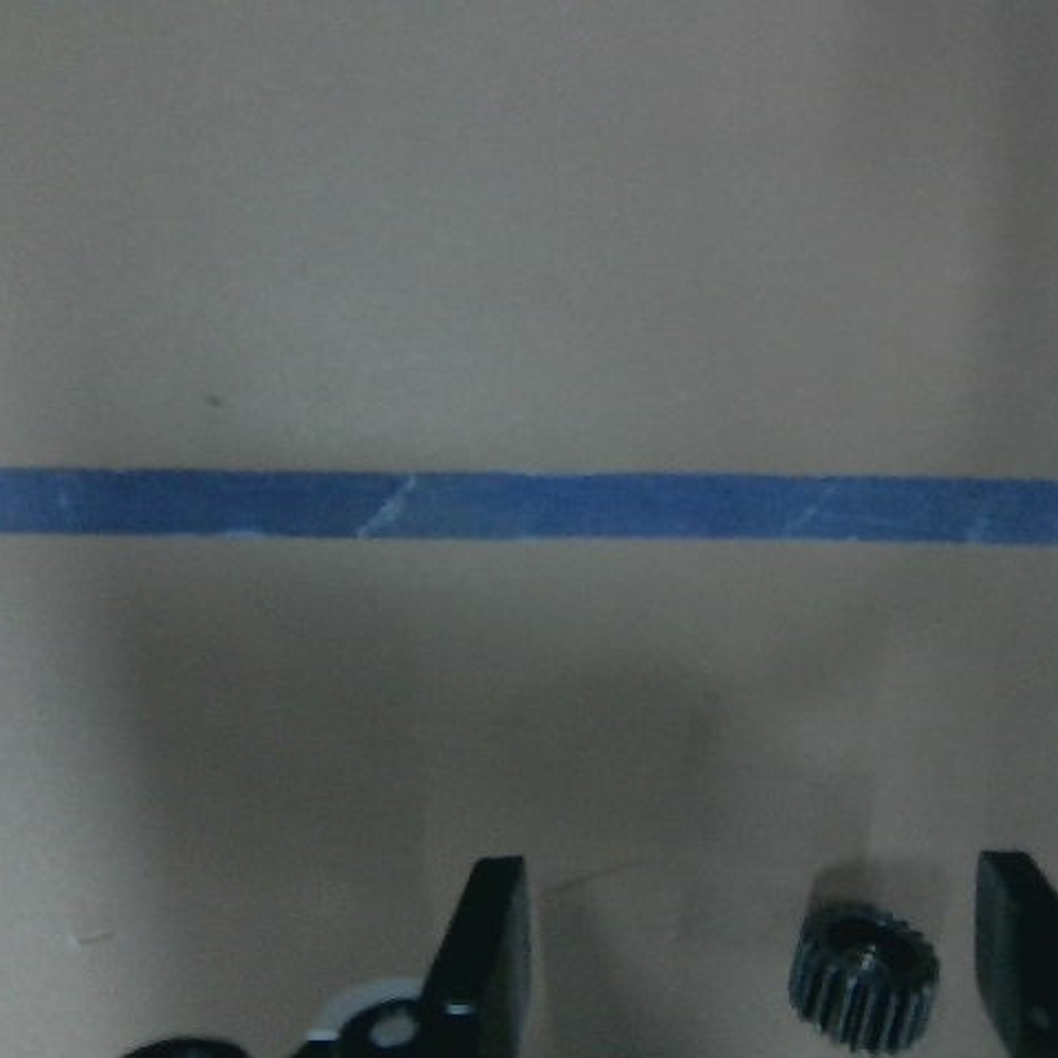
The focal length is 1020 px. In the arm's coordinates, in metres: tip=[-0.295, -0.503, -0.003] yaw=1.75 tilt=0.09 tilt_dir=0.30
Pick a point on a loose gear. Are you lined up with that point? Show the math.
Loose gear: pixel (860, 981)
Spot straight below the gripper: (746, 881)
Offset right in the picture ≈ 0.016 m
Offset up in the picture ≈ -0.009 m
Picture right, in the arm's axes = (cos(yaw), sin(yaw)) = (cos(1.75), sin(1.75)) = (-0.178, 0.984)
Picture up, in the arm's axes = (-sin(yaw), cos(yaw)) = (-0.984, -0.178)
Move = offset right · picture right + offset up · picture up = 0.016 · (-0.178, 0.984) + (-0.009) · (-0.984, -0.178) = (0.006, 0.017) m
Goal = tip + move = (-0.295, -0.503) + (0.006, 0.017) = (-0.289, -0.486) m
Distance to move = √(0.006² + 0.017²) = 0.018 m
Lined up (within 0.02 m)? 0.018 < 0.02, so yes
